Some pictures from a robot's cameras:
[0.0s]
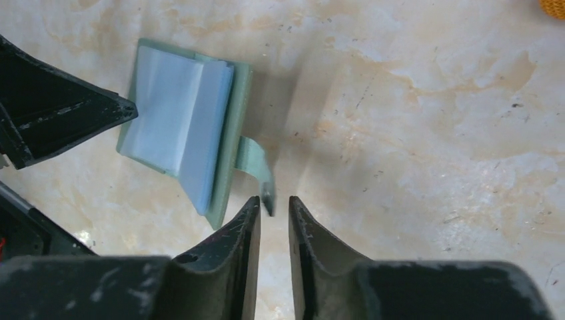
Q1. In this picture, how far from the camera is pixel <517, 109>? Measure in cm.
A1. 15.8

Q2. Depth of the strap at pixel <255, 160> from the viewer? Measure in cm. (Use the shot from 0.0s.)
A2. 17.6

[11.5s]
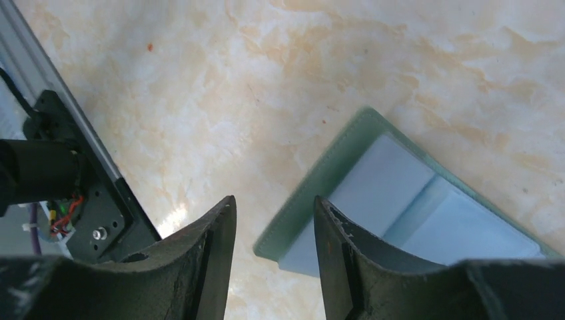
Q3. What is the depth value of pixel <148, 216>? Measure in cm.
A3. 28.6

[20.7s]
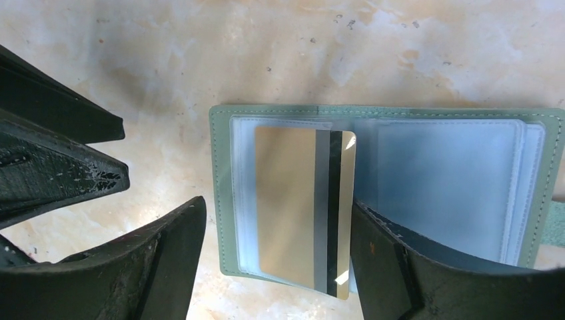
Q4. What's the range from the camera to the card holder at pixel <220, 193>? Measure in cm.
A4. 17.0

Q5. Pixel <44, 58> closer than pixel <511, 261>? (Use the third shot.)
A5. No

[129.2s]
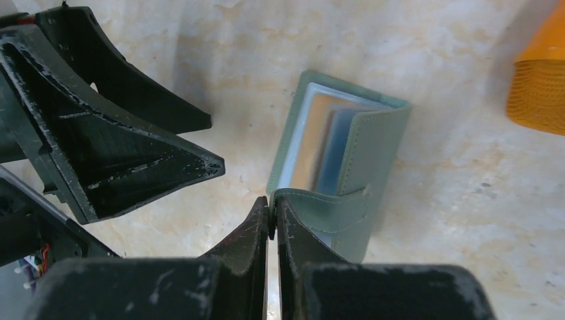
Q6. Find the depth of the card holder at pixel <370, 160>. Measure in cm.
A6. 17.0

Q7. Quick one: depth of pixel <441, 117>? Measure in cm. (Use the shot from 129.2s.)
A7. 18.6

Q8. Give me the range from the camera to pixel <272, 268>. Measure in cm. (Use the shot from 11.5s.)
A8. 23.2

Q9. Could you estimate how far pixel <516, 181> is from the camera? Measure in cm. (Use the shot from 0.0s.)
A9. 16.1

